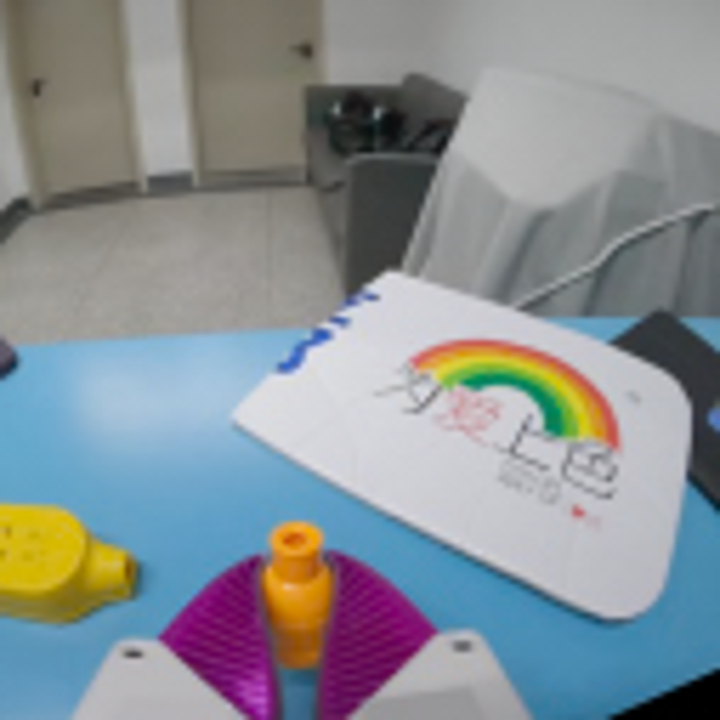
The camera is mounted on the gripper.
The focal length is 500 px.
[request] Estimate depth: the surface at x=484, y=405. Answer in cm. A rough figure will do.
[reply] 33 centimetres.
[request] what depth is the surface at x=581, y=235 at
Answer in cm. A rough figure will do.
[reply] 64 centimetres.
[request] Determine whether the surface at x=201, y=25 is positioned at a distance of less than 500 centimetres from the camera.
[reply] Yes.
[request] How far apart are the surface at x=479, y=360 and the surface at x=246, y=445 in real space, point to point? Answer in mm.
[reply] 179 millimetres.
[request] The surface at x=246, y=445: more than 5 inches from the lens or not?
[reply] Yes.
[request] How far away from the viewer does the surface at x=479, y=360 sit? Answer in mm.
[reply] 364 millimetres.
